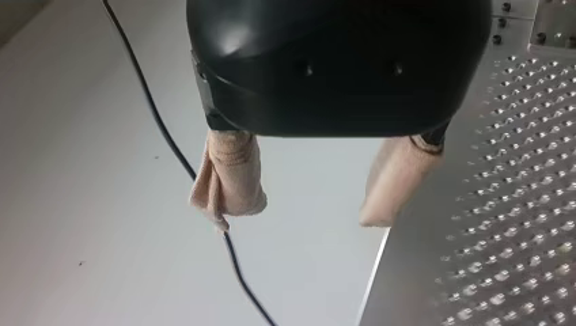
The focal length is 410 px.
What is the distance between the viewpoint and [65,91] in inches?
64.54

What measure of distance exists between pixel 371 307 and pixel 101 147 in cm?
132.3

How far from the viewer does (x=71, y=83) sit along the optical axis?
5.455 feet

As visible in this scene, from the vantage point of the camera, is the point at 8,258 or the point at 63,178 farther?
the point at 63,178

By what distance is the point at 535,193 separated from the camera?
0.357m

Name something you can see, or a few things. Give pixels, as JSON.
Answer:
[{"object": "black wire", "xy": [159, 125]}]

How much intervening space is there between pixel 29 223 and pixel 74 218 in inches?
6.49

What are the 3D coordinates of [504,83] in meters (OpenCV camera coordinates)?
(0.221, -0.096, 0.433)

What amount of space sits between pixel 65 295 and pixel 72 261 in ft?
0.328

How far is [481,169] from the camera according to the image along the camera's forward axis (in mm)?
380

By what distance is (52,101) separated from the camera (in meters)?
1.623

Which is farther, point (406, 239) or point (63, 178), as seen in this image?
point (63, 178)

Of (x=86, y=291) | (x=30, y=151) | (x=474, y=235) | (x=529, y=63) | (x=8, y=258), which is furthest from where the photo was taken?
(x=30, y=151)

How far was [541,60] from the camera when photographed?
1.438ft

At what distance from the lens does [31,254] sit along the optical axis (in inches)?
48.72

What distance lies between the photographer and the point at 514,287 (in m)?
0.319

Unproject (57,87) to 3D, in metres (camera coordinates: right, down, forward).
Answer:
(-0.944, -0.355, 1.666)

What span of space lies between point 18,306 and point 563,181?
1323 millimetres
